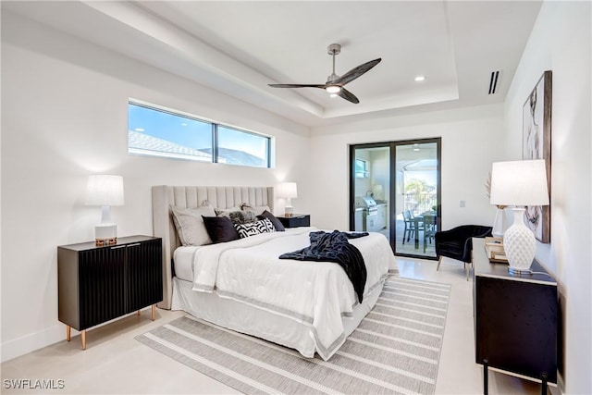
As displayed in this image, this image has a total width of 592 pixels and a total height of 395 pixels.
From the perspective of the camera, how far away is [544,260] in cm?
220

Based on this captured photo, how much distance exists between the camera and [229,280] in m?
2.80

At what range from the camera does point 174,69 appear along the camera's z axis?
3562 mm

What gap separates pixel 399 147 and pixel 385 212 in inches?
52.7

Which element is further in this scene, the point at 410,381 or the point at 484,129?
the point at 484,129

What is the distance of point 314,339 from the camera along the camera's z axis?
7.29 ft

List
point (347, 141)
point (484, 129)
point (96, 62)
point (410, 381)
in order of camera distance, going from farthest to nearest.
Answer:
point (347, 141)
point (484, 129)
point (96, 62)
point (410, 381)

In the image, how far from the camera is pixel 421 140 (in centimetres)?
561

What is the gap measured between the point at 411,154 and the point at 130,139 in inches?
188

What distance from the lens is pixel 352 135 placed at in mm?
6246

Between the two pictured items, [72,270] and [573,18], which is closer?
[573,18]

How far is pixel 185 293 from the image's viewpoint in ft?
10.6

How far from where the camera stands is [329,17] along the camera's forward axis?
9.39ft

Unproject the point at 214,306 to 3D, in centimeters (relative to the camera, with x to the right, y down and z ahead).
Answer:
(-83, 111, 298)

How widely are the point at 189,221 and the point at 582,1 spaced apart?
3562 millimetres

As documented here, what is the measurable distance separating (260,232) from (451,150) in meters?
3.78

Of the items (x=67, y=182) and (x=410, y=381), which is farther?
(x=67, y=182)

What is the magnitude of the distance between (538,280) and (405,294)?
6.94 ft

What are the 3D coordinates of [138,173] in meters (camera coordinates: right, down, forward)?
(-1.80, -0.27, 3.35)

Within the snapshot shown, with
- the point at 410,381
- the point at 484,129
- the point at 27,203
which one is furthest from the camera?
the point at 484,129

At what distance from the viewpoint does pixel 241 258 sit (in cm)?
279

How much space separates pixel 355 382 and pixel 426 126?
4.76 meters

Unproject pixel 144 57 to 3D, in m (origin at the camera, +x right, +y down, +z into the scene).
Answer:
(-1.67, -1.55, 3.25)
